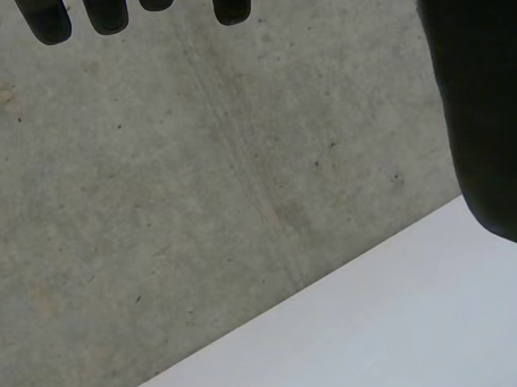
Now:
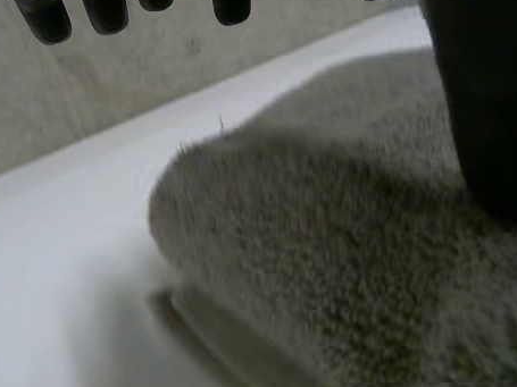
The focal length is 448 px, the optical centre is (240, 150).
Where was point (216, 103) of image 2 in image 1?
[445, 246]
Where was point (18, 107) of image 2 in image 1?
[244, 261]
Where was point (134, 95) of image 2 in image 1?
[346, 238]
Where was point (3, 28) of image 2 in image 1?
[230, 188]
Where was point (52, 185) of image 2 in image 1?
[305, 353]
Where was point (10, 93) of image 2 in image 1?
[237, 249]
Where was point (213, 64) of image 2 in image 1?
[418, 196]
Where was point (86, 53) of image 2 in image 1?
[300, 202]
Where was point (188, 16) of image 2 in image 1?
[389, 152]
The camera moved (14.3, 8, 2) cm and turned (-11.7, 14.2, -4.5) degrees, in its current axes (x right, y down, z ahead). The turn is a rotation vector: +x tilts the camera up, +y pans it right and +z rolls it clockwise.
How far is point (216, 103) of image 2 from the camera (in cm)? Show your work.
Match in image 1: (445, 246)
Lens distortion: small
Without the rotation = (445, 246) rotated by (11.7, -14.2, 4.5) degrees = (315, 159)
Parallax in x = 315 - 216 = 99 px
Pixels from centre = 315 - 240 = 75 px
Depth = (focal length × move right - pixels from centre × move ahead) / parallax = (448 × 14.3 - 75 × 2) / 99 = (6406.4 - 150) / 99 = 6256.4 / 99 = 63.2 cm
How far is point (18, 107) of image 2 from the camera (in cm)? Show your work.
Match in image 1: (244, 261)
Lens distortion: small
Without the rotation = (244, 261) rotated by (11.7, -14.2, 4.5) degrees = (127, 164)
Parallax in x = 127 - 18 = 109 px
Pixels from centre = 127 - 240 = -113 px
Depth = (focal length × move right - pixels from centre × move ahead) / parallax = (448 × 14.3 - (-113) × 2) / 109 = (6406.4 - (-226)) / 109 = 6632.4 / 109 = 60.8 cm
